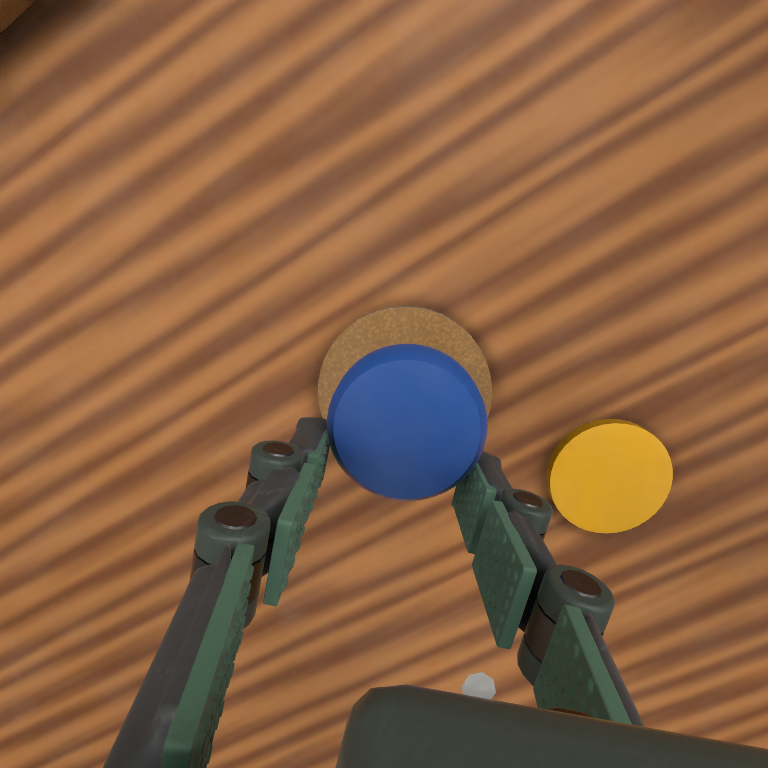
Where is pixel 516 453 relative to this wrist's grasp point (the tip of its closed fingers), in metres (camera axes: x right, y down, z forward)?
(0.076, 0.006, 0.124)

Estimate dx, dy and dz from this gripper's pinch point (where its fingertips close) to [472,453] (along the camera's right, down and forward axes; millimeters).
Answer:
(26, -13, -3)

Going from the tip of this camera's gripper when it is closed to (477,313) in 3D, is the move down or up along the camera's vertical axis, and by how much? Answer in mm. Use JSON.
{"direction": "up", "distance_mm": 76}

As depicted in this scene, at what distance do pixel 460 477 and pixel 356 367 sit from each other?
0.052 meters

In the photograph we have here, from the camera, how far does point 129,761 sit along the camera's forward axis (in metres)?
0.063

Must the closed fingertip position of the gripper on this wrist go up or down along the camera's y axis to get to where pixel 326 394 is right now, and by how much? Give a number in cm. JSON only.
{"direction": "up", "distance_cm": 3.0}

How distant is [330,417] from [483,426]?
0.172ft

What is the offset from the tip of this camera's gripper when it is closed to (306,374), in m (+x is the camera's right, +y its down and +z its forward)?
(-0.050, -0.042, 0.119)

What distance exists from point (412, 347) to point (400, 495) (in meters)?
0.052

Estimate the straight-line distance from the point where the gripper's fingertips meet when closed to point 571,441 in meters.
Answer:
0.153

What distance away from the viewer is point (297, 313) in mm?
279

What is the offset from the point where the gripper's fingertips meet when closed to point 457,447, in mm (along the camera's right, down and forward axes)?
(21, -15, -4)

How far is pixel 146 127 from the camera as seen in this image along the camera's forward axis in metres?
0.259

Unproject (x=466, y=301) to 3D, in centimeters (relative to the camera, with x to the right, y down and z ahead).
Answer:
(4.6, -4.6, 27.2)

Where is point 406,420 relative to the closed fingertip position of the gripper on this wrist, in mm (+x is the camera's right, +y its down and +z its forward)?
(4, -24, -6)

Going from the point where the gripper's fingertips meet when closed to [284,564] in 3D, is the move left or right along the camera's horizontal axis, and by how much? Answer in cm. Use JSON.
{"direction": "left", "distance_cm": 2.8}

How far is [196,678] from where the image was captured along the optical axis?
0.070 meters

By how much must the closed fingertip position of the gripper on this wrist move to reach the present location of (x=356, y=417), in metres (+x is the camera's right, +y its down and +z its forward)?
(-0.013, -0.025, -0.005)

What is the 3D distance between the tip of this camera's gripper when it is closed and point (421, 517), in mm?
147

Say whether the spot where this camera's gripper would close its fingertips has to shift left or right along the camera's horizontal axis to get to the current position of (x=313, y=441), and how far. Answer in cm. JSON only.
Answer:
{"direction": "left", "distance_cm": 2.7}
